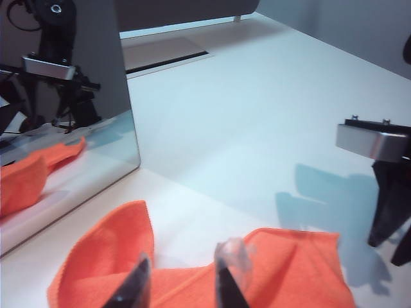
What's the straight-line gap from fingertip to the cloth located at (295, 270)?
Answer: About 9.5 in.
